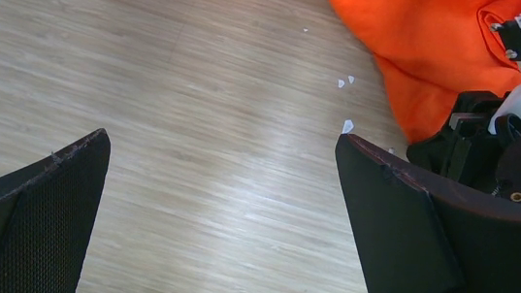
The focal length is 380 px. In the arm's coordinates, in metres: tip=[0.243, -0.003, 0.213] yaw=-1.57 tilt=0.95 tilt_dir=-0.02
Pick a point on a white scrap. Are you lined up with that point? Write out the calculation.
White scrap: pixel (348, 126)
Going straight down, the gripper lands at: (222, 131)
Offset right in the picture ≈ 0.117 m
Offset up in the picture ≈ 0.003 m
Picture right, in the arm's axes = (cos(yaw), sin(yaw)) = (cos(-1.57), sin(-1.57)) = (0.001, -1.000)
Picture up, in the arm's axes = (-sin(yaw), cos(yaw)) = (1.000, 0.001)
Move = offset right × picture right + offset up × picture up = 0.117 × (0.001, -1.000) + 0.003 × (1.000, 0.001) = (0.003, -0.117) m
Target = tip + move = (0.243, -0.003) + (0.003, -0.117) = (0.246, -0.120) m
Distance to move = √(0.003² + (-0.117)²) = 0.117 m
Lined up (within 0.02 m)? 0.117 ≥ 0.02, so no
